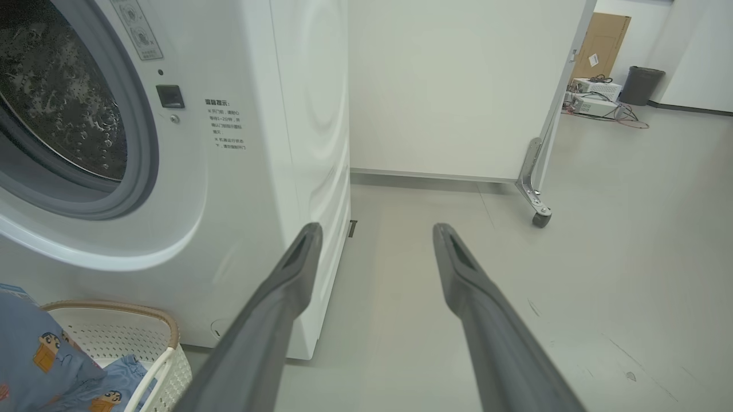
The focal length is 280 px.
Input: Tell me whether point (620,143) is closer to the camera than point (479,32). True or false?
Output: false
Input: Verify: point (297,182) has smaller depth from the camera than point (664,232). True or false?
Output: true
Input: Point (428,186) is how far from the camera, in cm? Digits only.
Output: 104.5
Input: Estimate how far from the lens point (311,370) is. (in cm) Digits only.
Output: 49.6
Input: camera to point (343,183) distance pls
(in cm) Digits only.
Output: 69.0
